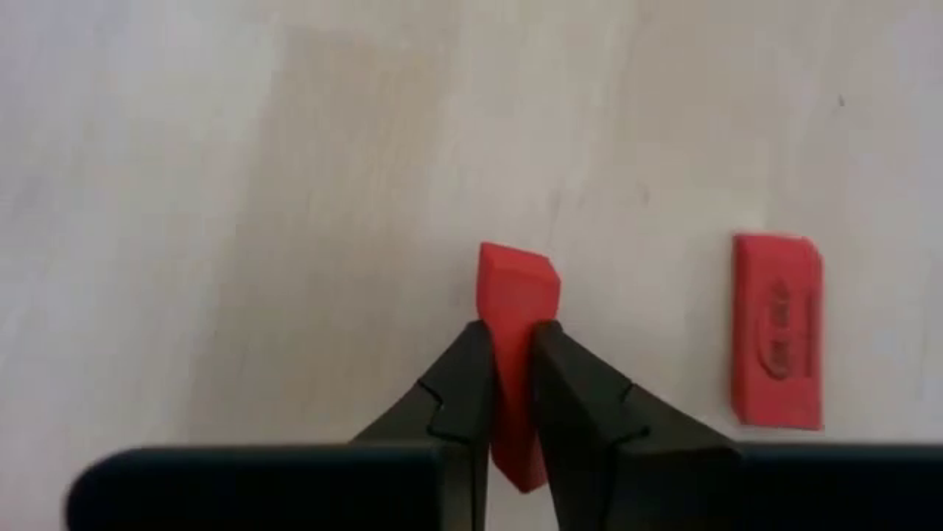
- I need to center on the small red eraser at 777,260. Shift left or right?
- right
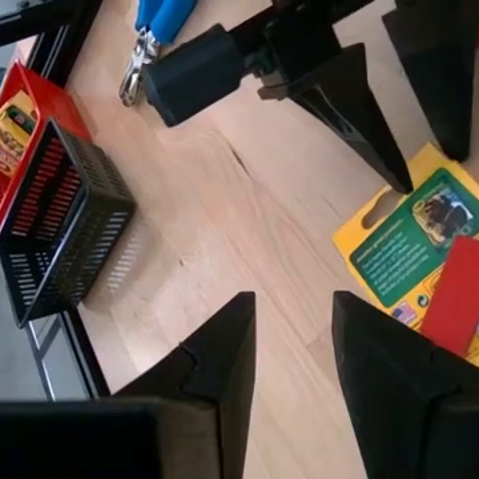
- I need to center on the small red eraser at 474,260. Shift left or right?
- right
